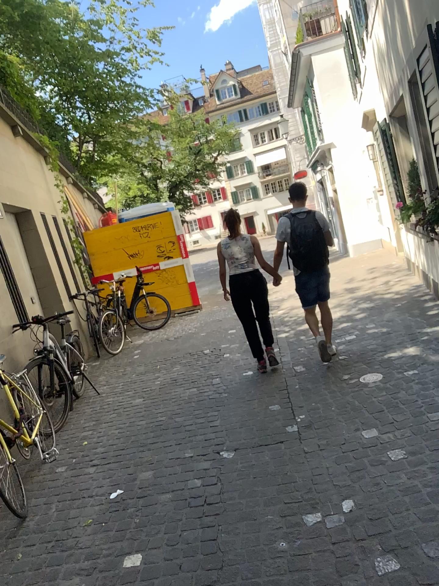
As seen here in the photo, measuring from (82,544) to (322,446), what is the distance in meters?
1.53

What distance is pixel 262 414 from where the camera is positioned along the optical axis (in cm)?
392

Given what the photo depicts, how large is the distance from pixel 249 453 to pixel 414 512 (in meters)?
1.24

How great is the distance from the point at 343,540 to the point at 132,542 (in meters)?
1.06

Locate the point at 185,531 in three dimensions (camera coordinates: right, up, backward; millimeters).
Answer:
(-181, -1235, -2531)

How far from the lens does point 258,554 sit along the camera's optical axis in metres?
2.25

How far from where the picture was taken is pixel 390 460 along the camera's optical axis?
276 centimetres

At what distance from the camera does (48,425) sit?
4.52 metres

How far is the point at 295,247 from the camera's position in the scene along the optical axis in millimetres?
4555

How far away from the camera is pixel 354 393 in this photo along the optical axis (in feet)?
12.7

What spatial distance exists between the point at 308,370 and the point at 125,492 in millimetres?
2207

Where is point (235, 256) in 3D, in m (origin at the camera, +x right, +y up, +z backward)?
(0.15, 0.34, -4.84)

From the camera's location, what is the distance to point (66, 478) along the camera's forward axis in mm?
3482

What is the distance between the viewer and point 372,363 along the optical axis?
172 inches

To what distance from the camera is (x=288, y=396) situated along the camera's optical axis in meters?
4.20

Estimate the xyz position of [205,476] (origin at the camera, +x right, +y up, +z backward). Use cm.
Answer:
(-9, -116, -308)
